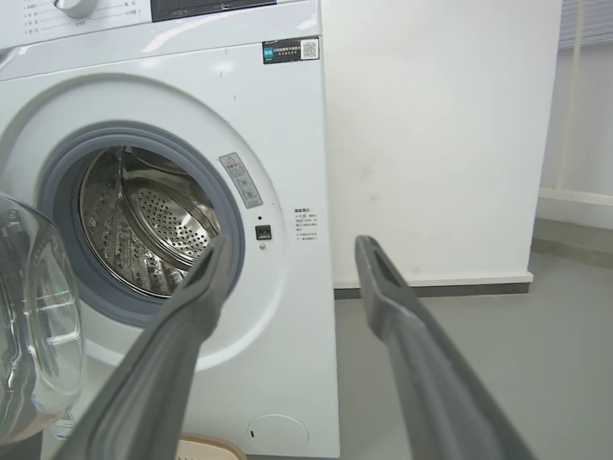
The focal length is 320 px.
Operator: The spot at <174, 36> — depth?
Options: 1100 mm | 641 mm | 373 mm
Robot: 373 mm
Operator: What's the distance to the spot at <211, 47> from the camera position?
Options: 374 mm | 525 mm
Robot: 374 mm
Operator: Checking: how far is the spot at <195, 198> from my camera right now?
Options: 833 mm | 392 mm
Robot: 833 mm
